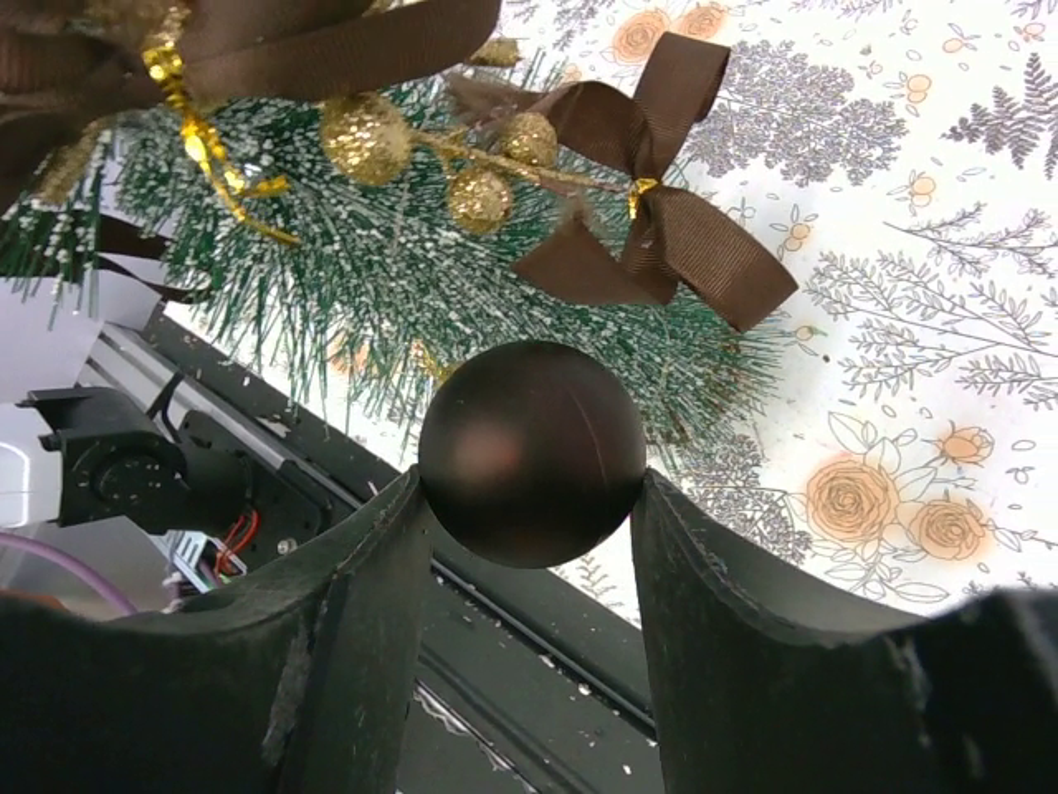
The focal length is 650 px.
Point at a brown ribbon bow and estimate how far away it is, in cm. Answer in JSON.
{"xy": [685, 240], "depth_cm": 17.4}
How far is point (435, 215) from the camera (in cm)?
15.5
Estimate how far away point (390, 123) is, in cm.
10.8
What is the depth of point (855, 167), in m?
0.345
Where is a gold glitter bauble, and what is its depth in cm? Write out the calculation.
Position in the image: (366, 133)
Endpoints: (321, 139), (410, 139)
Size in the image = 410 - 321 = 89 px
Actual size ≈ 1.5 cm
Distance from the camera = focal length * actual size / size in the image = 650 * 1.5 / 89 = 11.0 cm
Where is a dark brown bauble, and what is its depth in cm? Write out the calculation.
Position in the image: (531, 439)
Endpoints: (451, 534), (611, 374)
Size in the image = sqrt((611 - 451)^2 + (534 - 374)^2) = 226 px
Actual size ≈ 4.7 cm
Distance from the camera = focal length * actual size / size in the image = 650 * 4.7 / 226 = 13.5 cm
